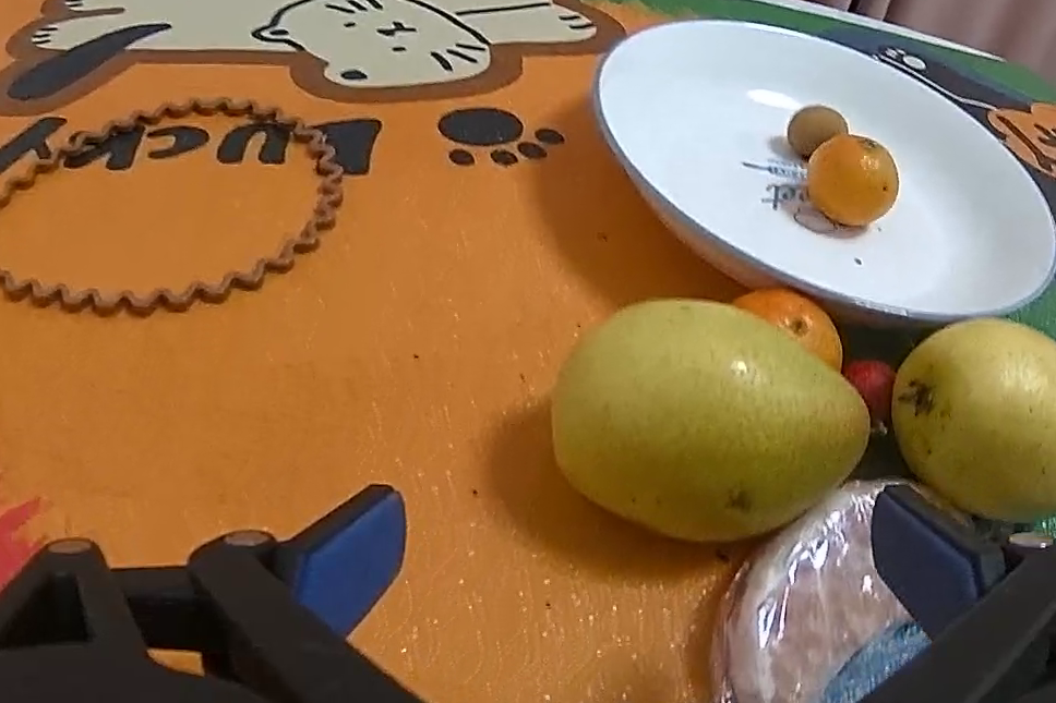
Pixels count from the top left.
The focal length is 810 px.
Not the length, the width: how wide is the large yellow pear seen at (695, 420)? Answer in a sentence.

The real-world width of the large yellow pear seen at (695, 420) is close to 7.5 cm.

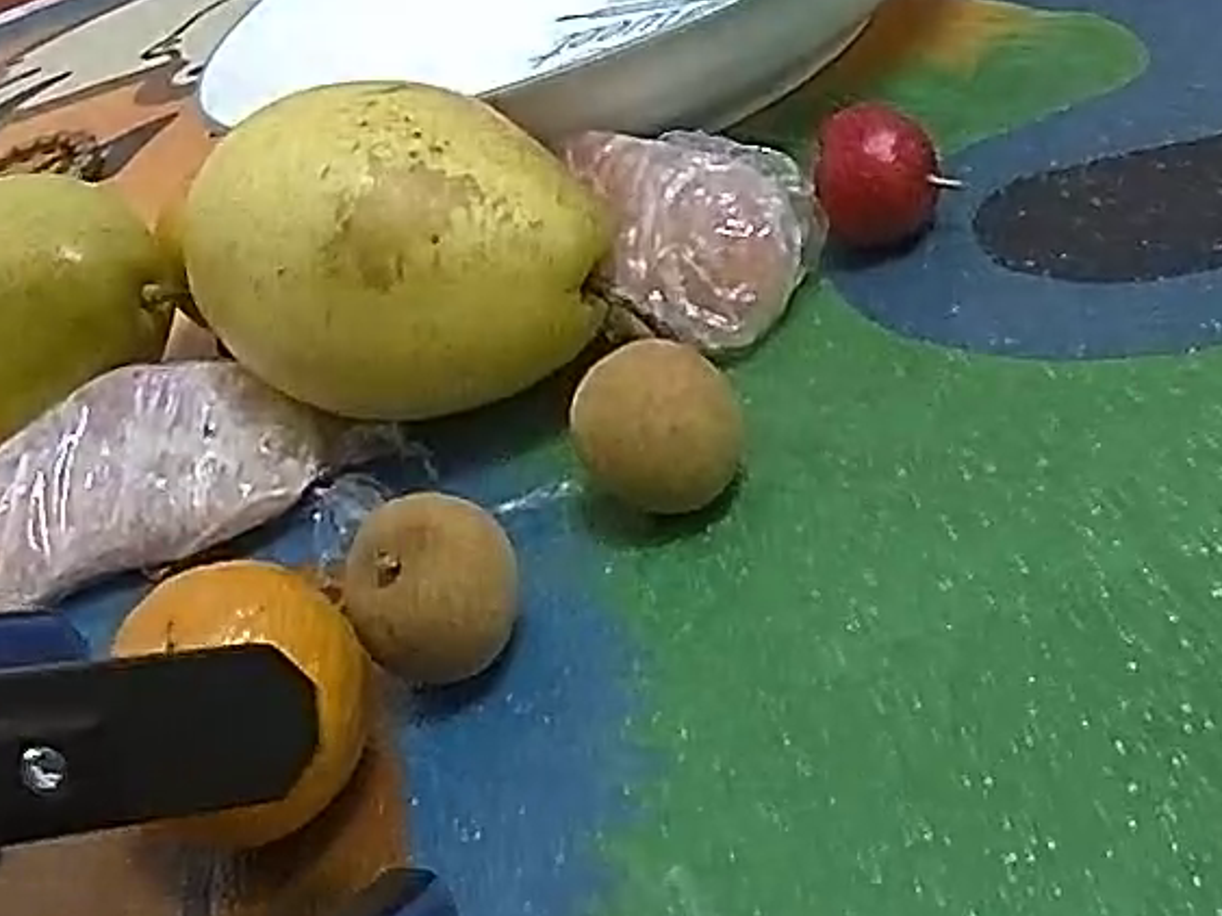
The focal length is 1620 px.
Not the length, the width: how wide is the small brown fruit seen at (433, 591)? Answer in a sentence.

The real-world width of the small brown fruit seen at (433, 591) is close to 2.6 cm.

